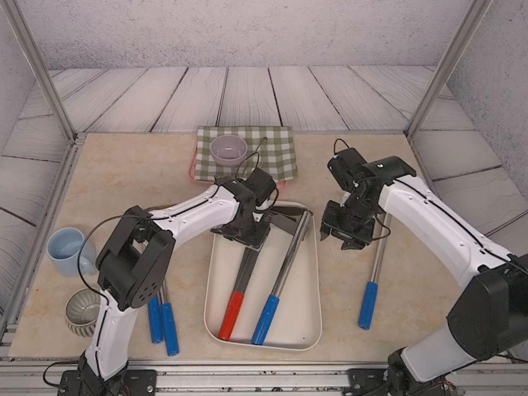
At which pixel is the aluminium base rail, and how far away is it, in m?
(493, 389), 0.759 m
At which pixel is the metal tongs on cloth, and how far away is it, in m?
(264, 141), 1.187 m
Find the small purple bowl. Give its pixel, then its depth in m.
(224, 148), 1.140 m
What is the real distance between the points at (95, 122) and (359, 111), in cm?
90.2
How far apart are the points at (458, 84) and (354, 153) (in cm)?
57.6
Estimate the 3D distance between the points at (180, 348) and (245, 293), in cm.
18.9
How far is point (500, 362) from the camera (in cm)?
79.1
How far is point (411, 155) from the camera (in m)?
1.19
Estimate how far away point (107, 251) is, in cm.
54.6
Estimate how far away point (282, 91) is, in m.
1.16
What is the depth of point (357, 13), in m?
0.96
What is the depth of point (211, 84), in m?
1.13
